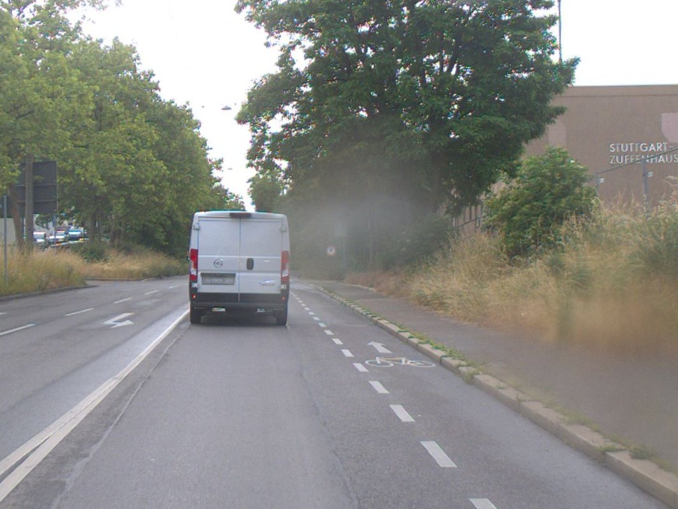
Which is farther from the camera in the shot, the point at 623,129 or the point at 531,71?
the point at 623,129

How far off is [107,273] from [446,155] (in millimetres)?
21123

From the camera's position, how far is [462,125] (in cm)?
3667

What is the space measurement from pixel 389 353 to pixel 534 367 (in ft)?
10.6

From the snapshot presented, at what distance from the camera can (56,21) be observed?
34.9 meters

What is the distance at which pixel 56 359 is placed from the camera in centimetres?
1408

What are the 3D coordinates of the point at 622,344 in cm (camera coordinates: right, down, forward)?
(343, 104, 1266)

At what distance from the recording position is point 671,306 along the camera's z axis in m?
12.1

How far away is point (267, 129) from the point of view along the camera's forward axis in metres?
43.6

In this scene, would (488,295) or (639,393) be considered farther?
(488,295)

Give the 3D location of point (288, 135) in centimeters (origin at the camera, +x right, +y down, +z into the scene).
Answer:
(-204, -454, 4083)

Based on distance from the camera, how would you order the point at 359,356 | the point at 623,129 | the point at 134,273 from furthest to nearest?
the point at 623,129 > the point at 134,273 > the point at 359,356

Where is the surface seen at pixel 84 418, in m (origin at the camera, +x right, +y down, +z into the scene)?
(-2.28, 1.40, 9.07)

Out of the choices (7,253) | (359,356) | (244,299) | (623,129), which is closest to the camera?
(359,356)

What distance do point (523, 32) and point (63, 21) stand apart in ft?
51.9

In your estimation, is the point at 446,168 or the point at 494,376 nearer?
the point at 494,376

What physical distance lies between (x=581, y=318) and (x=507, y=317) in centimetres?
357

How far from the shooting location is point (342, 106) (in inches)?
1475

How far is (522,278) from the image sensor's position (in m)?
21.3

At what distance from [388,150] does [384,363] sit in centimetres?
2394

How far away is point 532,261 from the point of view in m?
23.8

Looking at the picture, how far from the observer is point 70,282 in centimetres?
3962

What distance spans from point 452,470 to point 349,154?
3108 centimetres
